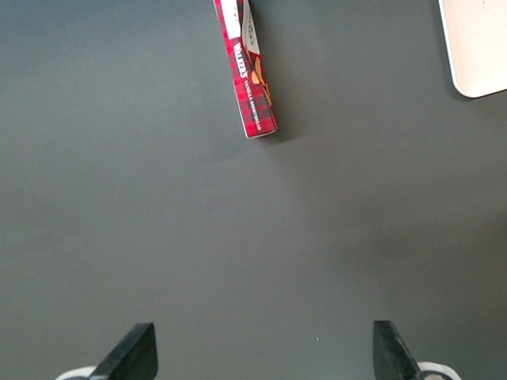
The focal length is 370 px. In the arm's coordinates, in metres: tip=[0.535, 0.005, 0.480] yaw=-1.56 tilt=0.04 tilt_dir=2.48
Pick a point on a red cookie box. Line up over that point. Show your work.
Red cookie box: at (243, 55)
Where the gripper would land: (287, 179)
Gap right in the image: about -0.056 m
Gap up in the image: about 0.181 m
Image right, in the arm's axes = (cos(yaw), sin(yaw)) = (cos(-1.56), sin(-1.56)) = (0.011, -1.000)
Image up, in the arm's axes = (-sin(yaw), cos(yaw)) = (1.000, 0.011)
Move = gap right * image right + gap up * image up = -0.056 * (0.011, -1.000) + 0.181 * (1.000, 0.011) = (0.180, 0.058) m
Target = tip + move = (0.535, 0.005) + (0.180, 0.058) = (0.715, 0.063) m
Distance to move = sqrt(0.180^2 + 0.058^2) = 0.189 m
Lined up to begin with (within 0.02 m)? 0.189 >= 0.02, so no
